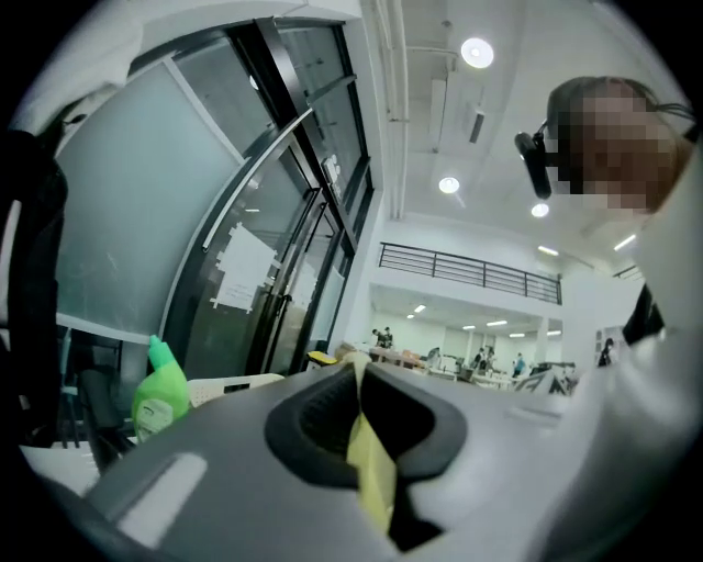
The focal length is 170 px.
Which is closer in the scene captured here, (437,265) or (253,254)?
(253,254)

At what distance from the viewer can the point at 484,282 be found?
3.92 metres

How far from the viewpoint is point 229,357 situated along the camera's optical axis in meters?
1.04

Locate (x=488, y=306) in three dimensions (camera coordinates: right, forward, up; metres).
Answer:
(3.541, 3.748, -0.729)

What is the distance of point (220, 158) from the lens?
2.337 ft

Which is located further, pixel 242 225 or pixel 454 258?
pixel 454 258

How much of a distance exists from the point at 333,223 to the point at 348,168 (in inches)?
55.58

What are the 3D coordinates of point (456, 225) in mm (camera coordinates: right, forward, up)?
(3174, 4675, 1730)

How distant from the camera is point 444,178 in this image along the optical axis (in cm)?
365.6

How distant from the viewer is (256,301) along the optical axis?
1271 mm

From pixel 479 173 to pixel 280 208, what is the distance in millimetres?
4756

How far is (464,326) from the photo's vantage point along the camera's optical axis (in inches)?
189.12

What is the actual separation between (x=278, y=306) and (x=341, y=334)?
1780 mm

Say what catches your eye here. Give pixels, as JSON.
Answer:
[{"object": "yellow towel", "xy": [371, 471]}]

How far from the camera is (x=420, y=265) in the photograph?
4.47 meters

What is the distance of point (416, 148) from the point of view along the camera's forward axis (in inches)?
127.87

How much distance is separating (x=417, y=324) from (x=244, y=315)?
5012 mm

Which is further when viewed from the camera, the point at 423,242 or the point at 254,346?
the point at 423,242
